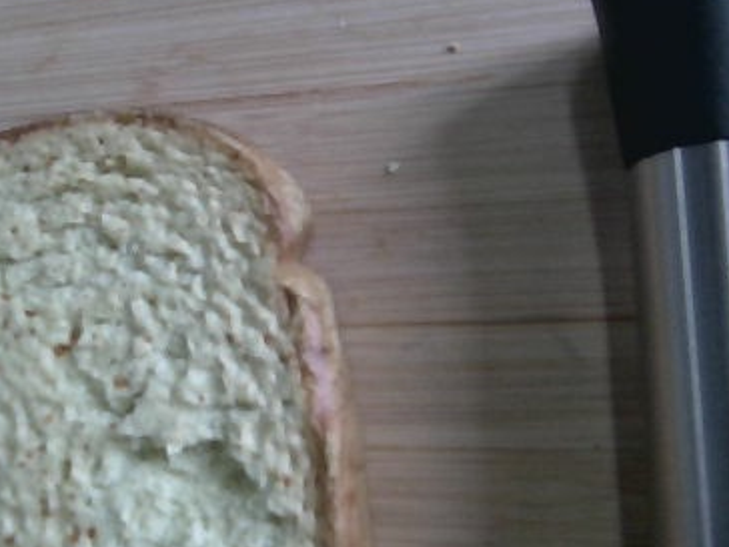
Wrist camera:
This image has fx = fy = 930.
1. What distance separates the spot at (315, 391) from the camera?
15.6 cm.
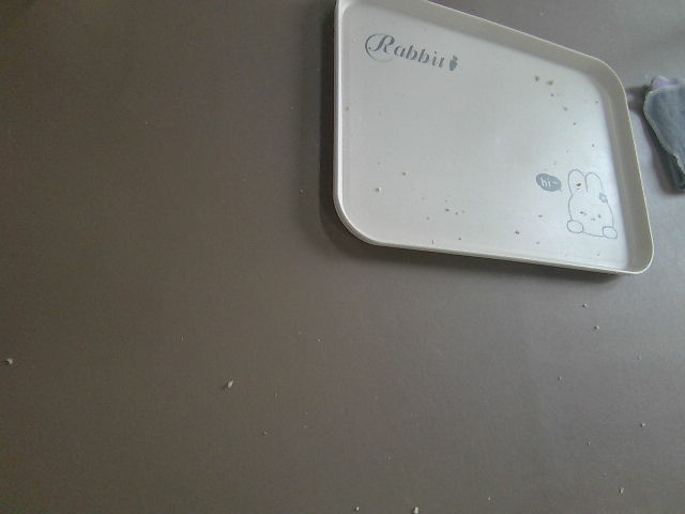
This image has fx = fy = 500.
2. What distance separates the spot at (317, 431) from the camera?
30.3 cm.
